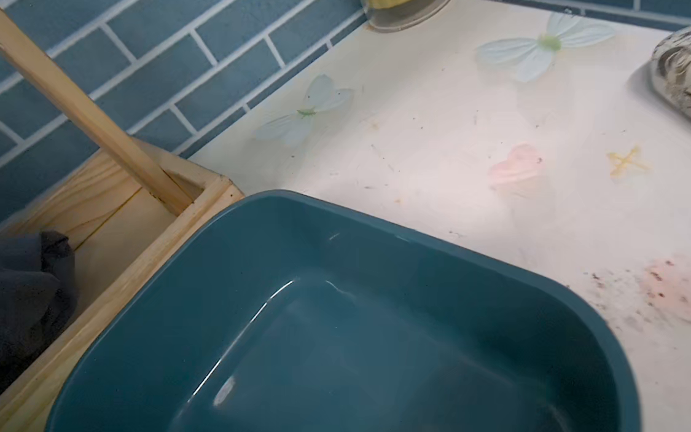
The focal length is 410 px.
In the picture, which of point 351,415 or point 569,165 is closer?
point 351,415

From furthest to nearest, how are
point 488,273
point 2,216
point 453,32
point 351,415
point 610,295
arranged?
point 2,216 → point 453,32 → point 351,415 → point 610,295 → point 488,273

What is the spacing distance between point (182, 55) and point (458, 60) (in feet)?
0.973

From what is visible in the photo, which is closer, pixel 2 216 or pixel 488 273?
pixel 488 273

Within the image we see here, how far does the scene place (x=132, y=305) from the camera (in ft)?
0.811

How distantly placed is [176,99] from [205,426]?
0.364m

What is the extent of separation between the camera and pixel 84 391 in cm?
22.9

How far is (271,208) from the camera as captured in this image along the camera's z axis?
24.9cm

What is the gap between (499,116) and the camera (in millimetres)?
302

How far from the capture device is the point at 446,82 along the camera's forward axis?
363 millimetres

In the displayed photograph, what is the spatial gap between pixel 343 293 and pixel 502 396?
0.379ft

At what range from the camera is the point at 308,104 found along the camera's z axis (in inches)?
17.98

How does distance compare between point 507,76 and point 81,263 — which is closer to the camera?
point 507,76

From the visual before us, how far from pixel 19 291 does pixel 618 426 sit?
371mm

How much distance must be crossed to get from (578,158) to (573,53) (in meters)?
0.115

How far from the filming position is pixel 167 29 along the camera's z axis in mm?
490

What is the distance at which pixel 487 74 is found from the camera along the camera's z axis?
343 mm

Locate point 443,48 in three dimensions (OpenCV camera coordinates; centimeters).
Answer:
(9.7, -14.7, 40.3)

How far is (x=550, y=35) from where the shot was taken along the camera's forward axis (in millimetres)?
340

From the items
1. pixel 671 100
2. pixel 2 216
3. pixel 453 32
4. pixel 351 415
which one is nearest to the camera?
pixel 351 415

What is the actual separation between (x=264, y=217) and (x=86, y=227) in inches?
11.60

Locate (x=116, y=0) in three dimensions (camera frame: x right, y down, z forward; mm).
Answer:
(-205, -184, 466)

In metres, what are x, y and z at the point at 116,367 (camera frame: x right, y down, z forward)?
(-0.119, 0.078, 0.243)
